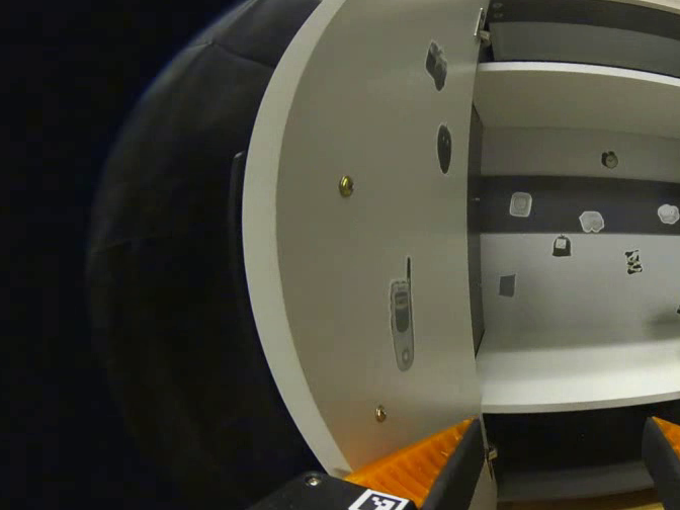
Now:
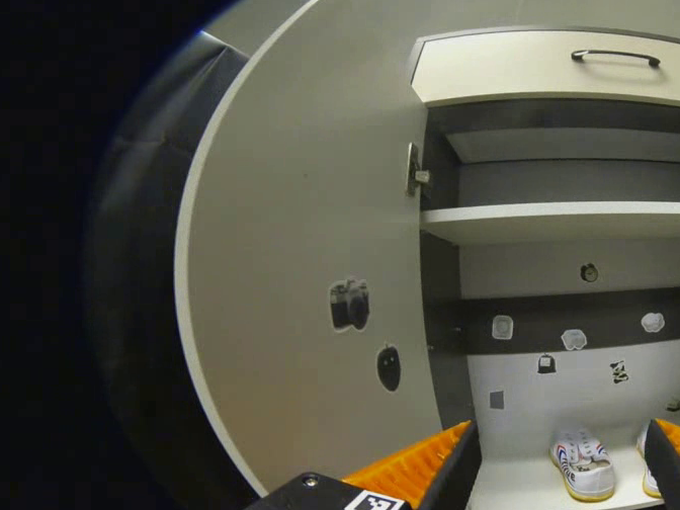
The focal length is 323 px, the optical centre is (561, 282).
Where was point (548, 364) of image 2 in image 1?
[564, 247]
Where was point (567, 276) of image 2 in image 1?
[588, 160]
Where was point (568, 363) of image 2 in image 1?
[583, 247]
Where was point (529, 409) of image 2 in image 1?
[540, 296]
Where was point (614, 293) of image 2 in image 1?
[633, 182]
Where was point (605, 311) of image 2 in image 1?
[623, 197]
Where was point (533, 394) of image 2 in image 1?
[546, 279]
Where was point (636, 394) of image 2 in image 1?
[649, 289]
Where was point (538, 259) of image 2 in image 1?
[561, 145]
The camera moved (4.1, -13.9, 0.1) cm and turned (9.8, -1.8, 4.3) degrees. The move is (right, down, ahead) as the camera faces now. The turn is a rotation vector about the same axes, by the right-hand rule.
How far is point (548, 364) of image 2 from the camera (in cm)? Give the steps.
Match in image 1: (564, 247)
Lens distortion: too large to triangulate
Estimated depth ≈ 57.8 cm
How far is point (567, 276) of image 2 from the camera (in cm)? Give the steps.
Match in image 1: (588, 160)
Lens distortion: too large to triangulate
Estimated depth ≈ 58.0 cm
